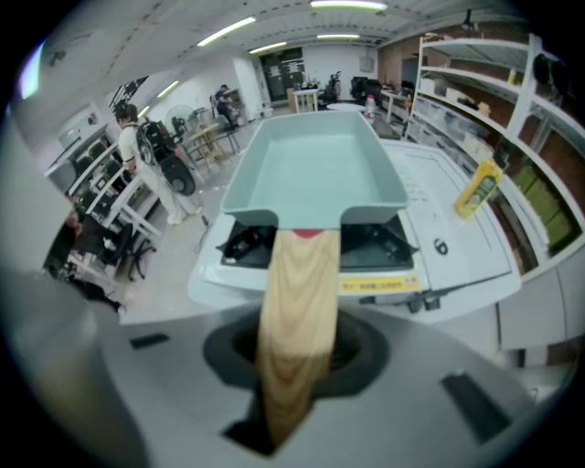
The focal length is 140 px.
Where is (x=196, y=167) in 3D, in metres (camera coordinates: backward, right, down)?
(-2.707, -2.384, -1.519)

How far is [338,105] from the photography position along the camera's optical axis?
4.716ft

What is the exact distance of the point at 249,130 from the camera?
3575mm

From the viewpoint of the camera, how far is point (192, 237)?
152.7cm

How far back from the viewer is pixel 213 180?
7.055ft

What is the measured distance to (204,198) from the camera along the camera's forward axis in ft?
6.253

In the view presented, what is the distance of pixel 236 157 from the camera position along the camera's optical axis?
2.493 m

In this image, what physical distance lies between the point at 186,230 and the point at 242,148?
2.179 metres

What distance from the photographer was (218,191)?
1924 mm

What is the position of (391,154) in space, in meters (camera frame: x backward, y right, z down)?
(-0.379, 0.329, -0.264)

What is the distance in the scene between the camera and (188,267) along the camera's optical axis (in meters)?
1.301

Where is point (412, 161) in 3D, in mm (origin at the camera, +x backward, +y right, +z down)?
(-345, 387, -231)

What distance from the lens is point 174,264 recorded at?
1359mm

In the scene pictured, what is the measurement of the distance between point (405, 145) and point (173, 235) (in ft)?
8.451
